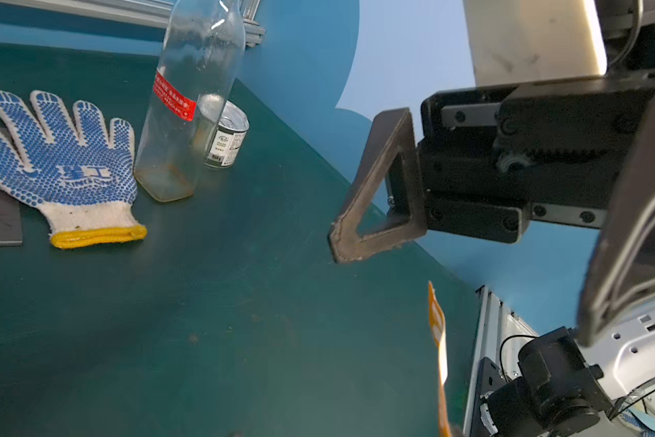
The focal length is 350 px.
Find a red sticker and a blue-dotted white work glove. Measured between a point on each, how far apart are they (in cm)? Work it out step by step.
Red sticker: at (174, 98), depth ≈ 32.4 cm
Blue-dotted white work glove: at (69, 159), depth ≈ 34.2 cm
Offset in the image plane ≈ 12.2 cm
Depth offset = 34.2 - 32.4 = 1.8 cm
Total distance = √(offset in the image plane² + depth offset²) = √(12.2² + 1.8²) = 12.3 cm
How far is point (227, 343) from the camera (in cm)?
32.4
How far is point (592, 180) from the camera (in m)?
0.14
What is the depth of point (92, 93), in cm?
43.2
